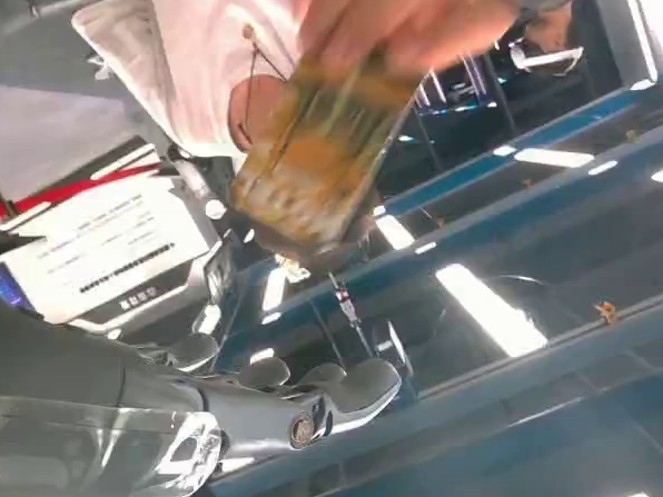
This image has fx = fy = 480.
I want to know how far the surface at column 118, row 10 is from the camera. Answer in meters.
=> 0.78 metres.
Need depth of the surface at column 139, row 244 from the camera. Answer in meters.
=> 6.25 metres.
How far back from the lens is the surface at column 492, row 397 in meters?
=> 2.64 metres.
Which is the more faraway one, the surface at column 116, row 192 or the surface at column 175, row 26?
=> The surface at column 116, row 192.
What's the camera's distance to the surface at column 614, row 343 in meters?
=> 2.66 metres.
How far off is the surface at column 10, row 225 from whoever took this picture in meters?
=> 1.73 metres.
